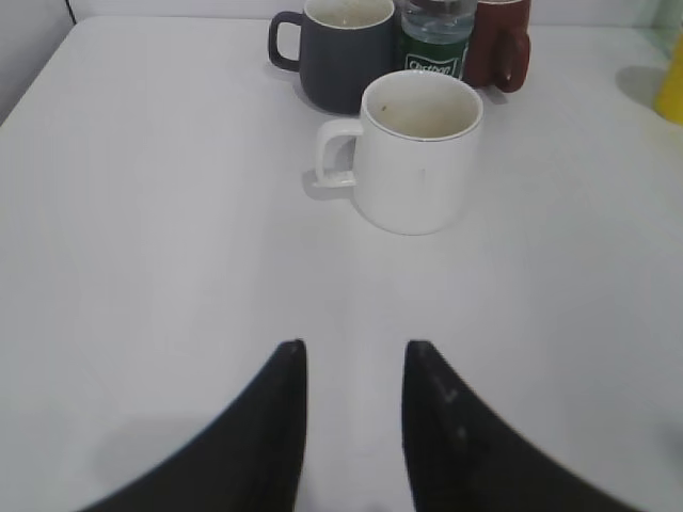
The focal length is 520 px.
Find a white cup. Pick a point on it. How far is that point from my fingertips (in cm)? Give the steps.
Where the fingertips would meet: at (354, 391), depth ≈ 12.0 cm
White cup: at (418, 149), depth ≈ 33.0 cm
Ahead = object depth − fingertip depth = 33.0 − 12.0 = 21.0 cm
Right of the fingertips ≈ 4.6 cm
Down from the fingertips ≈ -9.0 cm
Distance = √(ahead² + right² + down²) = √(21.0² + 4.6² + (-9.0)²) = 23.3 cm
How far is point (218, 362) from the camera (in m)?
0.314
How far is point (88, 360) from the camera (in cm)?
31.4
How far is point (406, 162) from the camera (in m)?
0.338
